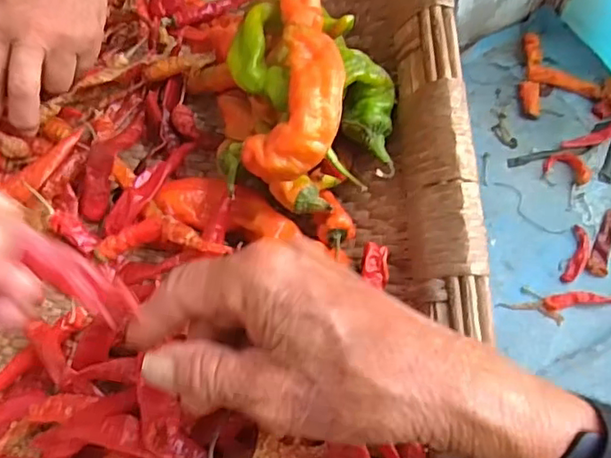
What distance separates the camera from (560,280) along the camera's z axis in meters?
0.81

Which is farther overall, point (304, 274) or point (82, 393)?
point (82, 393)

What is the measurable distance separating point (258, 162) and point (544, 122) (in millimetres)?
743

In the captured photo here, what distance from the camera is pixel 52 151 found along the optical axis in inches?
15.10

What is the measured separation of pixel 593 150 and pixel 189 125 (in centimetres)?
72.0

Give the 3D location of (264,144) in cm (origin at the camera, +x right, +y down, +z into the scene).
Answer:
(-2.2, -4.6, 31.4)

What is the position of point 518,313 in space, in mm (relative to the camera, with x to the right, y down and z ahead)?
(276, 109, 781)

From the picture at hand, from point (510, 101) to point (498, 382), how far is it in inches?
33.21

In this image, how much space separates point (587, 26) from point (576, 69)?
2.76 inches

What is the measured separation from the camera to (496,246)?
2.667 ft

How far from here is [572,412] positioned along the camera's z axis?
0.20 m

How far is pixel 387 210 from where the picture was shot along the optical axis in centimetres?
36.2

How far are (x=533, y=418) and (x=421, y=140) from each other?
0.19m

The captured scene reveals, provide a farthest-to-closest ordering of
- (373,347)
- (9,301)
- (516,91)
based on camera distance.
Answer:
(516,91), (9,301), (373,347)

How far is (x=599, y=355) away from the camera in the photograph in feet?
2.49

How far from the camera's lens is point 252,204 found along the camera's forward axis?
14.78 inches

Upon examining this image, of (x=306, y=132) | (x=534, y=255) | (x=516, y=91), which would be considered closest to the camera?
(x=306, y=132)

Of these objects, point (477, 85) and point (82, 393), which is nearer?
point (82, 393)

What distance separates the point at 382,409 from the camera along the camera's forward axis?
0.19 m

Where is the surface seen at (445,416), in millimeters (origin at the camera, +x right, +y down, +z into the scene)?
(44, 59, 190)

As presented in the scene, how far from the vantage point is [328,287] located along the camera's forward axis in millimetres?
206

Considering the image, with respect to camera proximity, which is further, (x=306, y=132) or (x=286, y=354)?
(x=306, y=132)

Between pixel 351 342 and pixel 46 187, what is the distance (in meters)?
0.27
